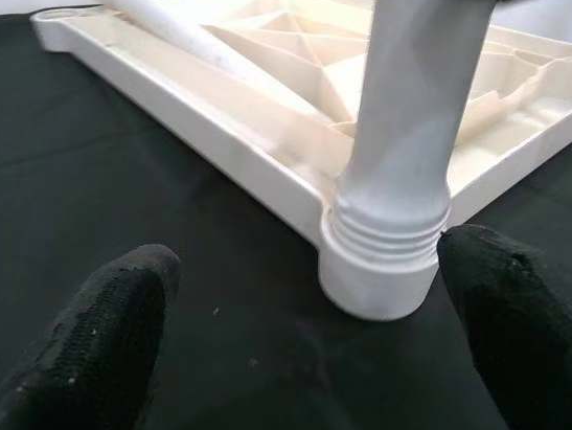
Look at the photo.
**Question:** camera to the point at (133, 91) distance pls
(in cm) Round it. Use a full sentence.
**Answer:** Relative to the camera, the point at (133, 91) sits at a depth of 31 cm.

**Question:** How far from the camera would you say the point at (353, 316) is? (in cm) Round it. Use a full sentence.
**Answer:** The point at (353, 316) is at a depth of 18 cm.

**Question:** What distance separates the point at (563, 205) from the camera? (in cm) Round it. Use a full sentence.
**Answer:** The depth of the point at (563, 205) is 24 cm.

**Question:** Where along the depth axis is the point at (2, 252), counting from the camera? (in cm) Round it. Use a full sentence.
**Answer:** The distance from the camera to the point at (2, 252) comes out to 20 cm.

